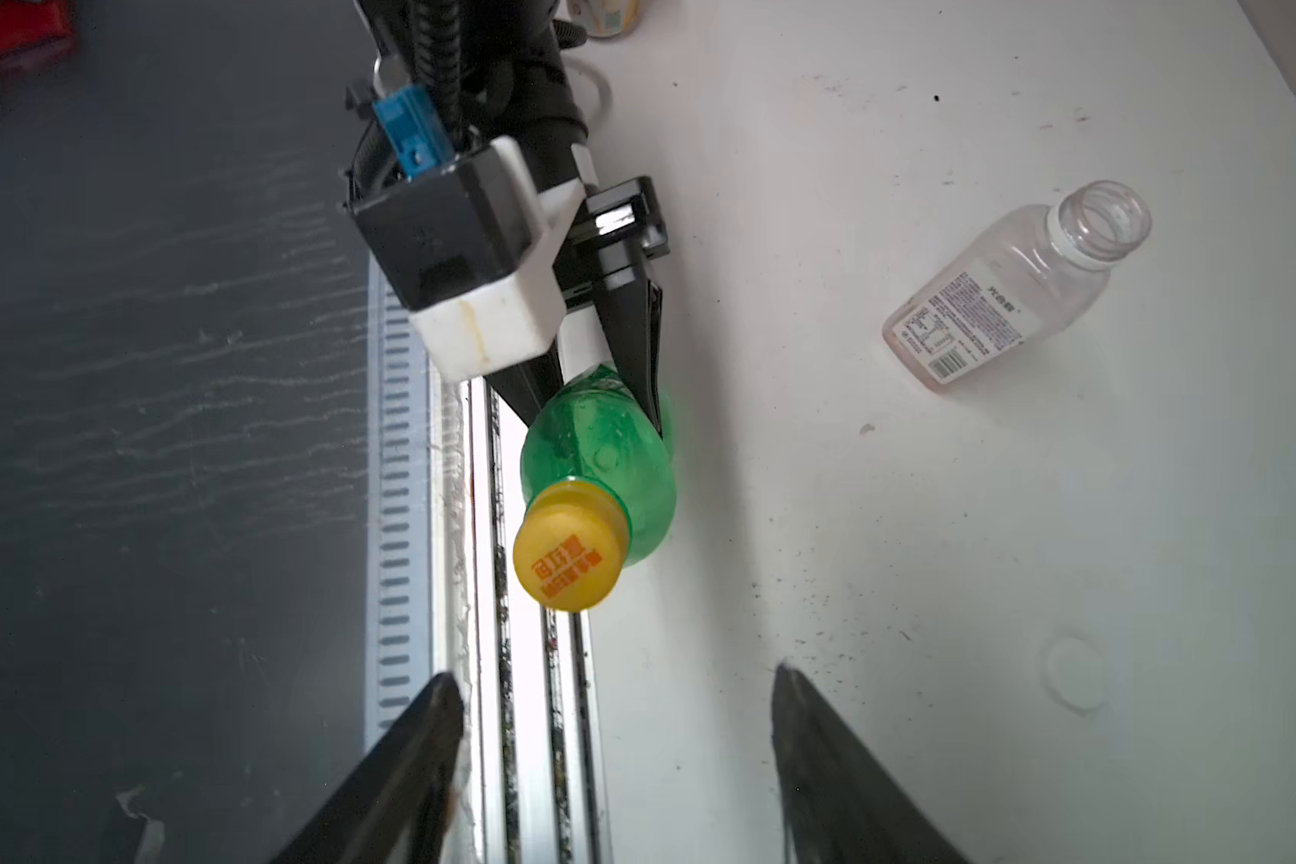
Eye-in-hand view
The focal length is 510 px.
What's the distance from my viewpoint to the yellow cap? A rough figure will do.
13cm
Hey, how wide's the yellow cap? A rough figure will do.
3cm
